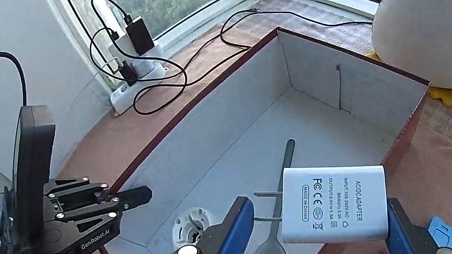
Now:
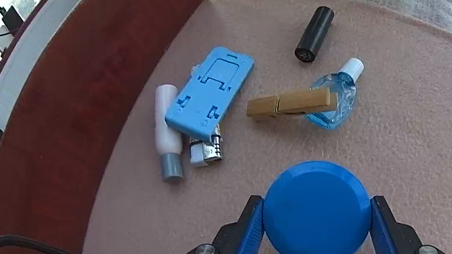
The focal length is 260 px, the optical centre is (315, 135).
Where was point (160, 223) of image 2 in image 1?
out of view
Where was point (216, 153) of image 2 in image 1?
out of view
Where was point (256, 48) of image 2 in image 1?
out of view
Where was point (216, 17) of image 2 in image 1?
[424, 174]
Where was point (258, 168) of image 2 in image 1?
out of view
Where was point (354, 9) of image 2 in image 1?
out of view
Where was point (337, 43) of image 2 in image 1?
out of view
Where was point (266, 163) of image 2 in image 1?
out of view
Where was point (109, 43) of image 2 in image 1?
hidden
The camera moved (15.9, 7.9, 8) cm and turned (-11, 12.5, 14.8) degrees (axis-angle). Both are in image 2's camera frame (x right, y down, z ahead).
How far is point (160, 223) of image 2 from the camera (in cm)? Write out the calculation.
In image 1: out of view, so can't triangulate
Estimated depth ≈ 14.8 cm
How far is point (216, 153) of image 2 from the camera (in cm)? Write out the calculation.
In image 1: out of view, so can't triangulate
Estimated depth ≈ 15.9 cm
